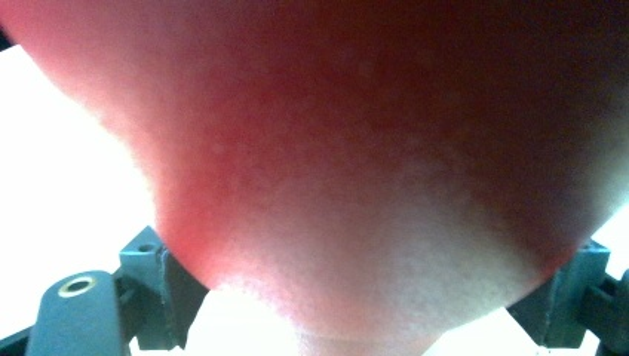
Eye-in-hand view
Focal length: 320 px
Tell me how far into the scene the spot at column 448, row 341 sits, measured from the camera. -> I'd say 154 millimetres.
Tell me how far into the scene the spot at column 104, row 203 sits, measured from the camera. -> I'd say 222 millimetres.
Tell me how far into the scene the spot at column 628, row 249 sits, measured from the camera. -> I'd say 172 millimetres.
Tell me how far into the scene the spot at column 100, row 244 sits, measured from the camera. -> I'd say 201 millimetres.
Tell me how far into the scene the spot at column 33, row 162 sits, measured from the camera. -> I'd say 251 millimetres.
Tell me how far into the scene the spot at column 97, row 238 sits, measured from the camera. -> I'd say 204 millimetres.
